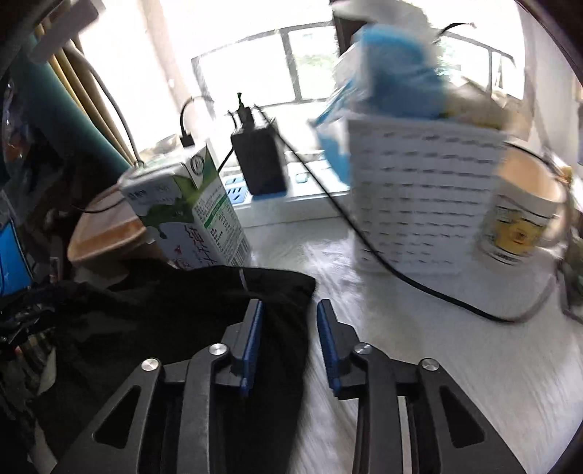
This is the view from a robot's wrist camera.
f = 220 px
The additional distance from the camera to the spot at (x=263, y=80), beyond the spot at (x=366, y=158), is 1233 mm.
Measured from the camera, the closer of the spot at (x=135, y=206) and the spot at (x=373, y=80) is the spot at (x=373, y=80).
Measured from the camera, the spot at (x=204, y=181) is 139 mm away.
